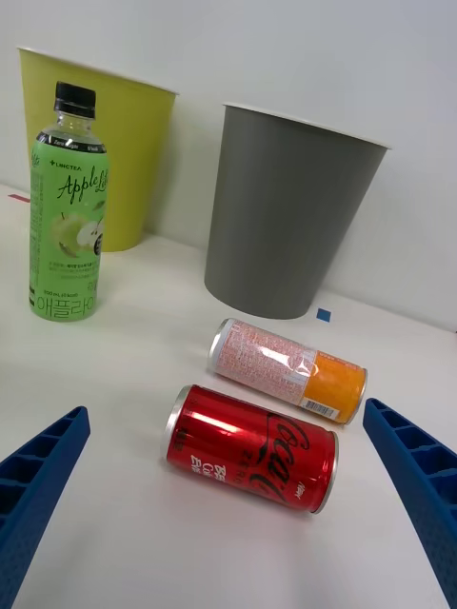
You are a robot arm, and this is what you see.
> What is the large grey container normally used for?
holding rubbish
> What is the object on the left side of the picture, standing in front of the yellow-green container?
a green drink bottle with a black cap
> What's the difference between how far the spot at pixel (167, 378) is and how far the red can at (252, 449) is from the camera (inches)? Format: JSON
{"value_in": 4.2}
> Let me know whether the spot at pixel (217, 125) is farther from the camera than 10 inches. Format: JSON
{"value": true}
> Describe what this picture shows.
A robot gripper's blue fingers frame a white surface with a red Coca-Cola can and a pink and orange can lying on their sides, a green drink bottle standing to the left, and a yellow-green bin and a grey bin behind them.
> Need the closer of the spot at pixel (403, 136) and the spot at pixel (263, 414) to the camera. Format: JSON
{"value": "spot at pixel (263, 414)"}
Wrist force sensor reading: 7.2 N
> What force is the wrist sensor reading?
The wrist force sensor reads 7.2 N.
